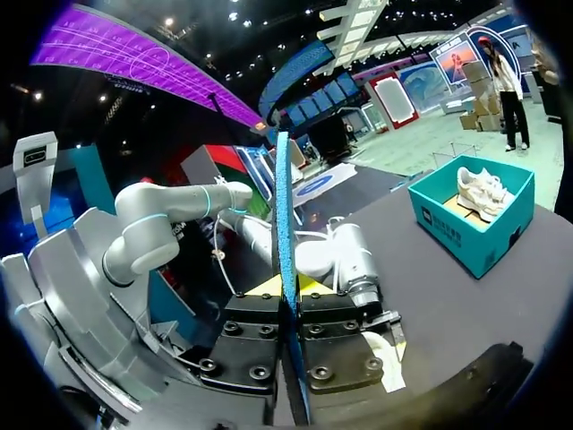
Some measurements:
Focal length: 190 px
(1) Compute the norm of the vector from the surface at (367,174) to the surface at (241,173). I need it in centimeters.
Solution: It's about 397.8 cm.
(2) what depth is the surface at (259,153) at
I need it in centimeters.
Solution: Maybe 743.9 cm.
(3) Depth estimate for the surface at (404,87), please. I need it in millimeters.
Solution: Somewhere near 5266 mm.
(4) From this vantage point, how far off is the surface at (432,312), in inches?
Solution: It's roughly 10.9 in from the lens.
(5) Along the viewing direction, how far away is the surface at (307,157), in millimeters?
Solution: Somewhere near 7526 mm.
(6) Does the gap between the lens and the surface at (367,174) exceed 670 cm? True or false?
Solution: False
